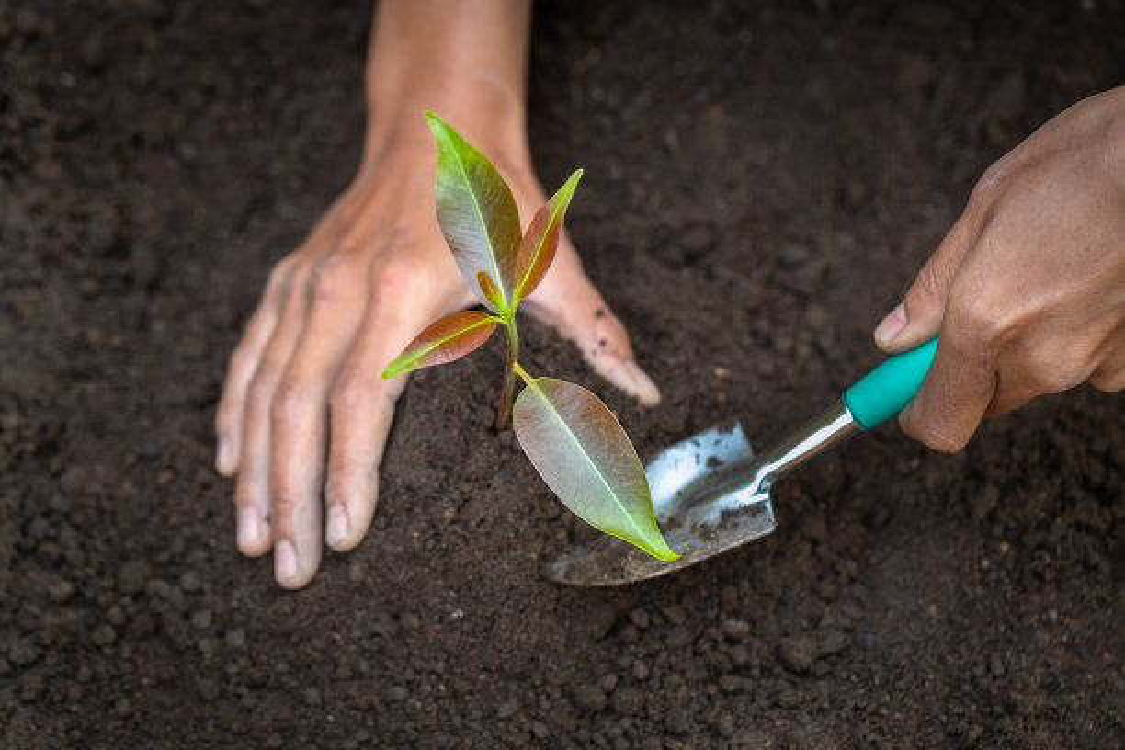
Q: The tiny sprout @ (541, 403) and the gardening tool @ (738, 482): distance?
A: 80 millimetres.
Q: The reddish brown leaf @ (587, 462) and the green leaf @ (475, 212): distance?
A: 75 millimetres.
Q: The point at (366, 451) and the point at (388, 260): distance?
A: 68 millimetres.
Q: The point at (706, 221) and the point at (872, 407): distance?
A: 167 millimetres.
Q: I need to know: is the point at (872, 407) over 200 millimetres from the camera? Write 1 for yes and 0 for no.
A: 1
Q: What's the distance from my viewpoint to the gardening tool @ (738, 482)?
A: 480 millimetres.
